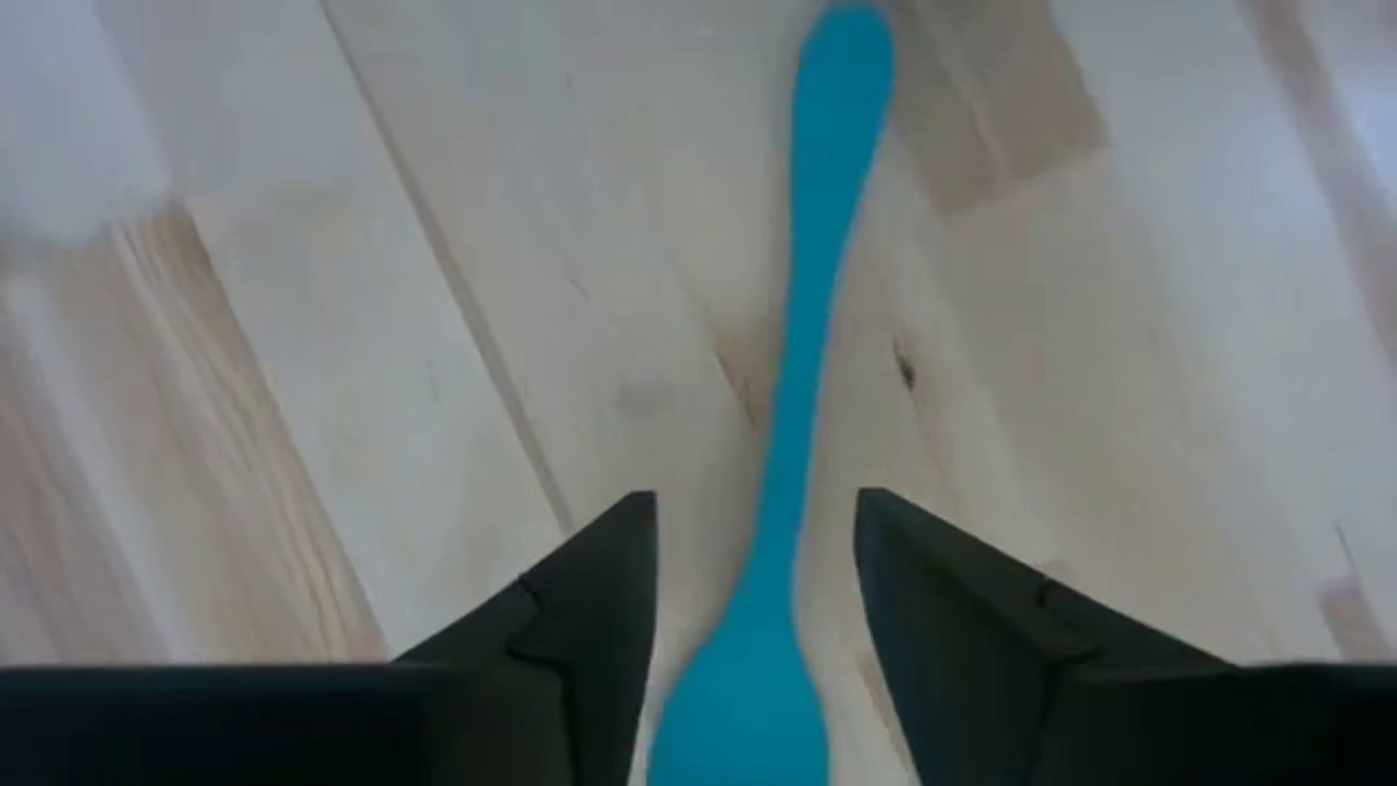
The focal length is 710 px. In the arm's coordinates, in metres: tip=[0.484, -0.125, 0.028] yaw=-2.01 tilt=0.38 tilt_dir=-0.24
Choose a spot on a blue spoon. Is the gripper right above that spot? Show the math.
Blue spoon: at (797, 415)
Where the gripper would land: (766, 496)
Gap right in the picture ≈ 0.007 m
Gap up in the picture ≈ 0.016 m
Picture right, in the arm's axes = (cos(yaw), sin(yaw)) = (cos(-2.01), sin(-2.01)) = (-0.425, -0.905)
Picture up, in the arm's axes = (-sin(yaw), cos(yaw)) = (0.905, -0.425)
Move = gap right × picture right + gap up × picture up = 0.007 × (-0.425, -0.905) + 0.016 × (0.905, -0.425) = (0.012, -0.013) m
Goal = tip + move = (0.484, -0.125) + (0.012, -0.013) = (0.496, -0.138) m
Length of the move = √(0.012² + (-0.013)²) = 0.018 m
Lined up (within 0.02 m)? 0.018 < 0.02, so yes
